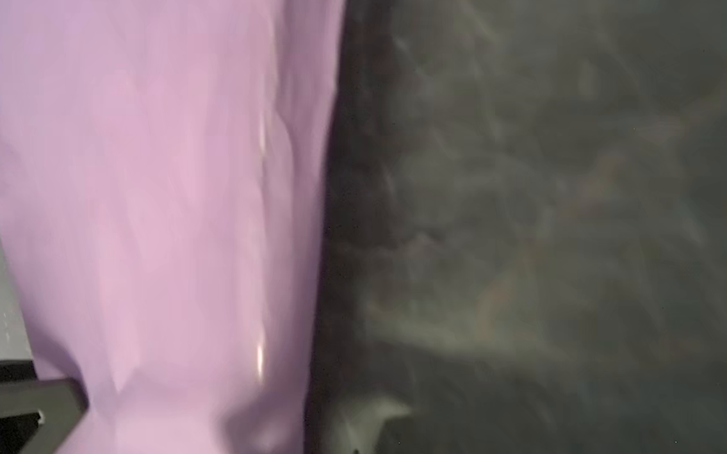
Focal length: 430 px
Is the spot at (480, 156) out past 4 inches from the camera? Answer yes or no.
No.

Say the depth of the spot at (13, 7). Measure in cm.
It's 10.0 centimetres away.

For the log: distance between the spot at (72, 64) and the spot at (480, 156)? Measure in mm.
89 millimetres

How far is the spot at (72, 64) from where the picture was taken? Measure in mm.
Somewhere near 89 millimetres.

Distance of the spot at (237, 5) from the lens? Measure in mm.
The spot at (237, 5) sits about 68 millimetres away.

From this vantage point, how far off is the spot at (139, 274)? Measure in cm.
It's roughly 10.2 centimetres from the lens.

